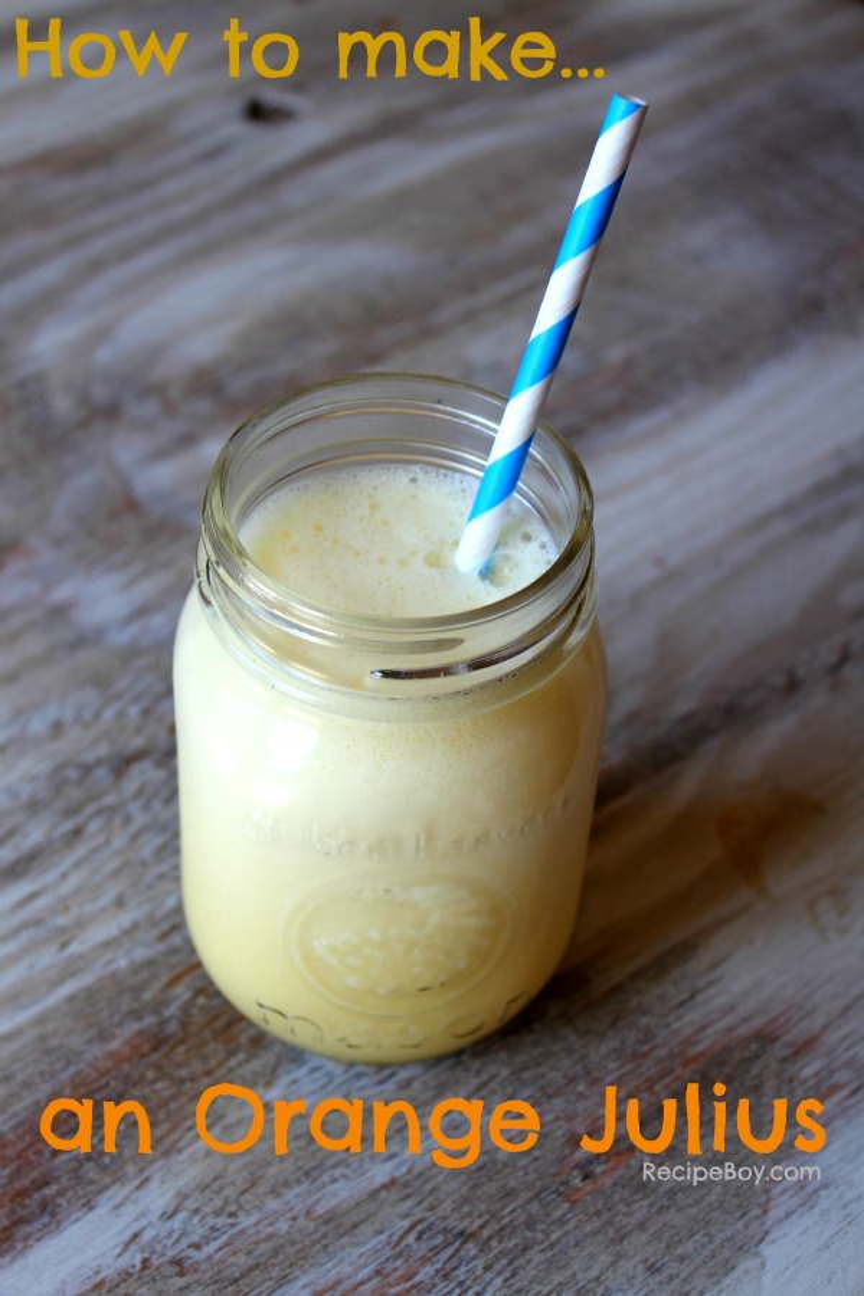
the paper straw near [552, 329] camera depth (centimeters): 41.8
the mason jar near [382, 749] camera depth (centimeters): 43.4
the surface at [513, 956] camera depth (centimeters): 48.2
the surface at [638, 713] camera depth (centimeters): 56.5
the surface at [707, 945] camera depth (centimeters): 52.2
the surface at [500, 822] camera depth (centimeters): 44.7
